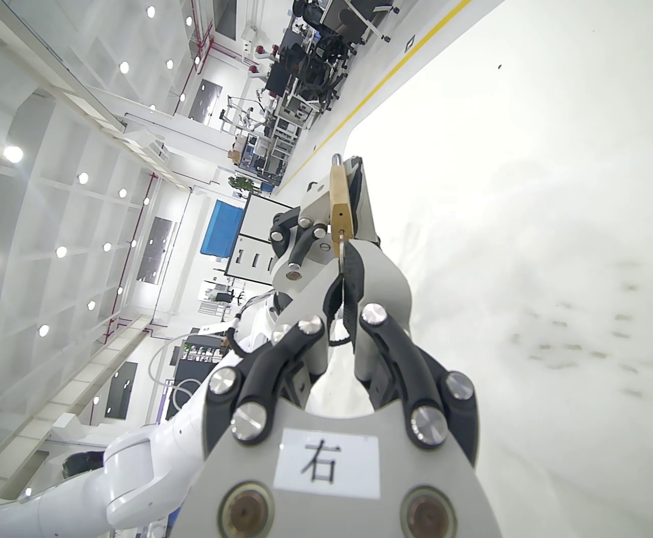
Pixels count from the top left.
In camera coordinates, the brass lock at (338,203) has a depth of 12.1 cm.
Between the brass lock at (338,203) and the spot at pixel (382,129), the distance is 38.6 cm.
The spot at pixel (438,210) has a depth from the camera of 26.5 cm.
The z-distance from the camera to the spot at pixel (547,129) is 17.8 cm.
